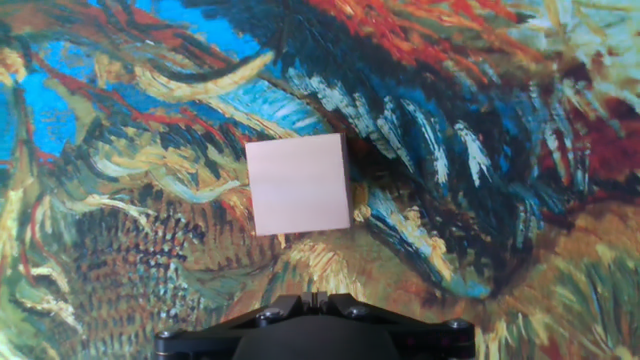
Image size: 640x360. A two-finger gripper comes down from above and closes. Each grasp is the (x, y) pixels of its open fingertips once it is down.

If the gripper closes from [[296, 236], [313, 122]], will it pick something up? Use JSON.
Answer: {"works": true}

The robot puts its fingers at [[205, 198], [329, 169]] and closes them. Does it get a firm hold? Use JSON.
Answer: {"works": false, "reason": "finger_hits_object"}

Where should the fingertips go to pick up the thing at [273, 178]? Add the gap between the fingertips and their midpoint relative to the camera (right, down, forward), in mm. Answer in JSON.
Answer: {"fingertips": [[246, 185], [364, 174]], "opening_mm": 81, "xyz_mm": [-12, 3, 304]}

